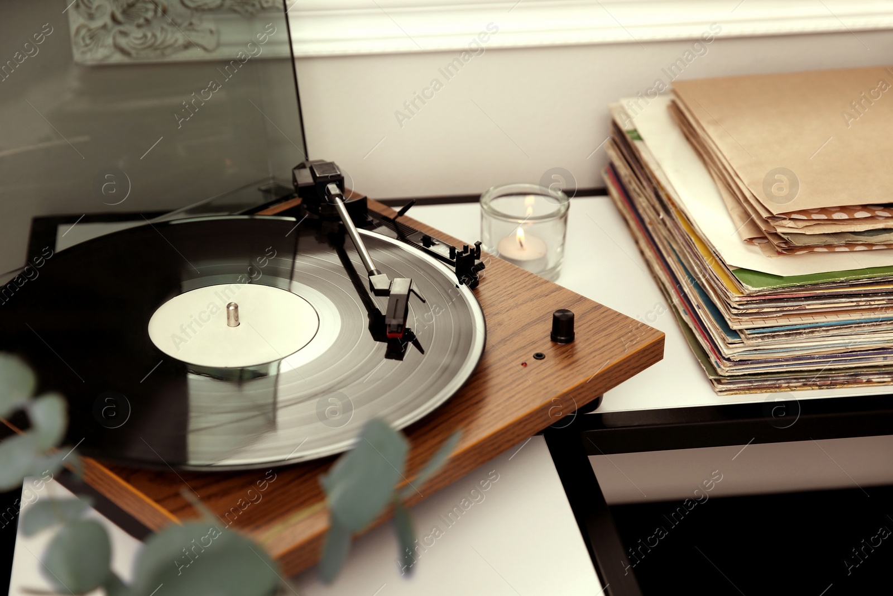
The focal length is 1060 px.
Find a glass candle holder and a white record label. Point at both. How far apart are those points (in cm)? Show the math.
Glass candle holder: at (526, 226), depth ≈ 76.4 cm
White record label: at (241, 342), depth ≈ 58.3 cm
Difference across the image ≈ 18.6 cm
Depth difference = 76.4 − 58.3 = 18.1 cm
Distance = √(difference across the image² + depth difference²) = √(18.6² + 18.1²) = 26.0 cm
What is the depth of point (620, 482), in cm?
93.8
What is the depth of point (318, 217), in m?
0.717
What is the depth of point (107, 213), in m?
0.722
